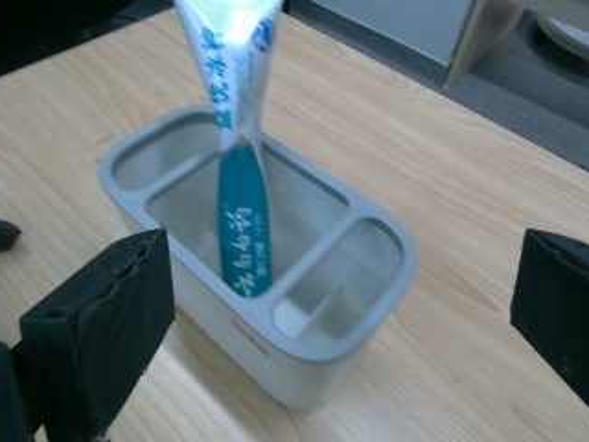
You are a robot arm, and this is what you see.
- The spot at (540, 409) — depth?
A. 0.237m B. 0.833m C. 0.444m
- A.
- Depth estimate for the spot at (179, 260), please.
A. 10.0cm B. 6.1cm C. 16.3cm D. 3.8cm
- C.
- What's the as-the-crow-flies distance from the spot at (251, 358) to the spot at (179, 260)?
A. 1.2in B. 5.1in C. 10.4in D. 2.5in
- D.
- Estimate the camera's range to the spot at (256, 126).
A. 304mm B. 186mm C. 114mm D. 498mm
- B.
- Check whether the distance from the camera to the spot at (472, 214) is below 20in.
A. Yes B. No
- A.
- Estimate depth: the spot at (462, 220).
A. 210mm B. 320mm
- B.
